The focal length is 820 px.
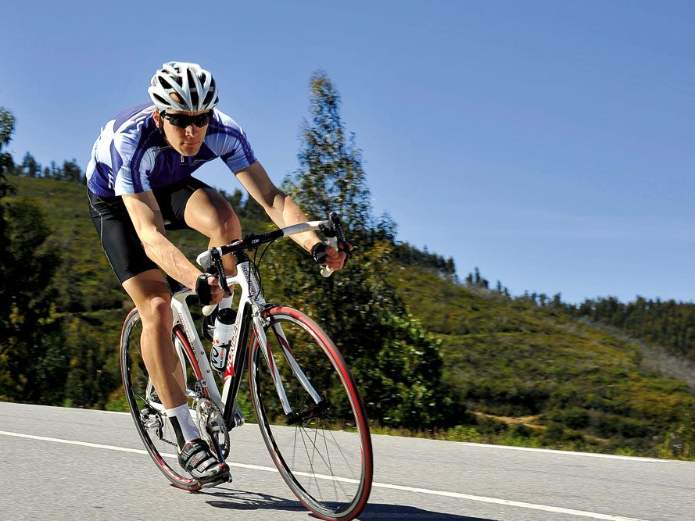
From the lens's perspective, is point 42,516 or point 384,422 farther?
point 384,422

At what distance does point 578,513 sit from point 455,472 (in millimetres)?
1394

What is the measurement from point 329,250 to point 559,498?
195 cm

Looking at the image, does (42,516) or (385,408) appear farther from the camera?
(385,408)

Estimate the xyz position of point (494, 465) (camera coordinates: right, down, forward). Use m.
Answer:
(1.04, 1.45, 5.78)

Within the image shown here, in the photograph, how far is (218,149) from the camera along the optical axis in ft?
14.0

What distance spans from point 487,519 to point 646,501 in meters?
1.10

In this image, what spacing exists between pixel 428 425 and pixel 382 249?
14.9 meters

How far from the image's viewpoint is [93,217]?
472 cm

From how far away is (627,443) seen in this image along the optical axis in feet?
191

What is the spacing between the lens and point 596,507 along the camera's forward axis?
4249mm

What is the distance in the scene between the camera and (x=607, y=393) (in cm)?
7331

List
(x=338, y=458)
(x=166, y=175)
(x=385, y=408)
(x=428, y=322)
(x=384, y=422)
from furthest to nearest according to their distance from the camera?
1. (x=428, y=322)
2. (x=385, y=408)
3. (x=384, y=422)
4. (x=166, y=175)
5. (x=338, y=458)

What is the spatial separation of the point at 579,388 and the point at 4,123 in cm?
5865

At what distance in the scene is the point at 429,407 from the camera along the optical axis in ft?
129

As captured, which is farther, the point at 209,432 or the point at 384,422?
the point at 384,422

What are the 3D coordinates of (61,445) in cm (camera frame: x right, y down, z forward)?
(-214, 139, 611)

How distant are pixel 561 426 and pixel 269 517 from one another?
62945 millimetres

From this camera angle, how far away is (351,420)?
11.7 ft

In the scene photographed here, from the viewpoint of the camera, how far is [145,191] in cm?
406

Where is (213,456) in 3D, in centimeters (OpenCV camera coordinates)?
(-68, 99, 411)

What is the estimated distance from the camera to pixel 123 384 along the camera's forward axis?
5.42m

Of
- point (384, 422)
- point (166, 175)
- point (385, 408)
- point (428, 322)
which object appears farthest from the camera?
point (428, 322)
